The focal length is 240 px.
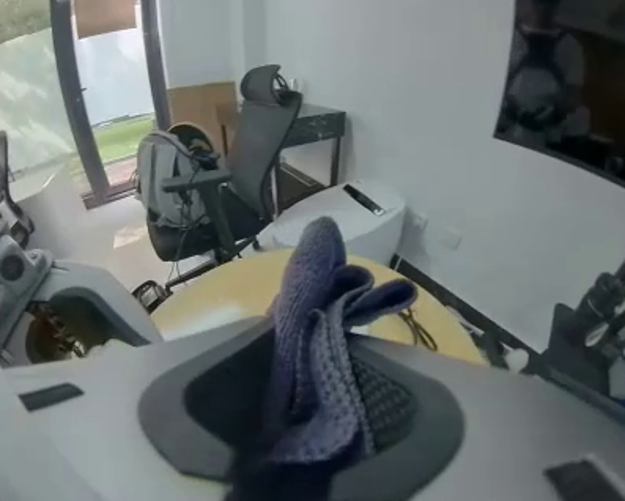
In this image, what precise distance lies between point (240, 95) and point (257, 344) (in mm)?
2329

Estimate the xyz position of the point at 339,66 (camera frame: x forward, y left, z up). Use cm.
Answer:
(106.7, -15.9, 101.1)

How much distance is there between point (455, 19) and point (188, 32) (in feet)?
6.617

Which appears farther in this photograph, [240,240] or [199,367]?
[240,240]

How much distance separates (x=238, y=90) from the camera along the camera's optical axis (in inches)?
69.84

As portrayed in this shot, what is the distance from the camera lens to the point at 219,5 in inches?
49.63

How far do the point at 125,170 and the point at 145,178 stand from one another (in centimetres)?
183.3

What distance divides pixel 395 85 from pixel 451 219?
0.674 metres

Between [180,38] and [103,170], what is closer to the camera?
[180,38]

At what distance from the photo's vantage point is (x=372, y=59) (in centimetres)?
90.4

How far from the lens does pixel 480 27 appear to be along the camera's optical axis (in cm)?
50.5

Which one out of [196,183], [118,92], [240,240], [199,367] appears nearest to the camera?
[199,367]

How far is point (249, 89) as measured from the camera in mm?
909

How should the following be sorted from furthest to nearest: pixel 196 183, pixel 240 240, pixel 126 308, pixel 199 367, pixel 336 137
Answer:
pixel 336 137 → pixel 240 240 → pixel 196 183 → pixel 126 308 → pixel 199 367

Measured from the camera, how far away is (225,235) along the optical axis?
2.876 ft

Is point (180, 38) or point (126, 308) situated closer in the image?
point (126, 308)

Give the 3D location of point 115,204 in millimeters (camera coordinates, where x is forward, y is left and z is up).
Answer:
(1977, 2029, 397)

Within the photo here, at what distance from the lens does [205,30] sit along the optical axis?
4.459 feet

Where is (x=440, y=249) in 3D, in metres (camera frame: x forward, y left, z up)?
(1.115, -0.634, -0.012)

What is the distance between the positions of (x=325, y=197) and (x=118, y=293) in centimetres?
106.8

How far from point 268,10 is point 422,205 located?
1.839 metres

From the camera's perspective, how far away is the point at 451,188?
93.4 centimetres

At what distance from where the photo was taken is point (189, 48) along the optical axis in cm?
139.8
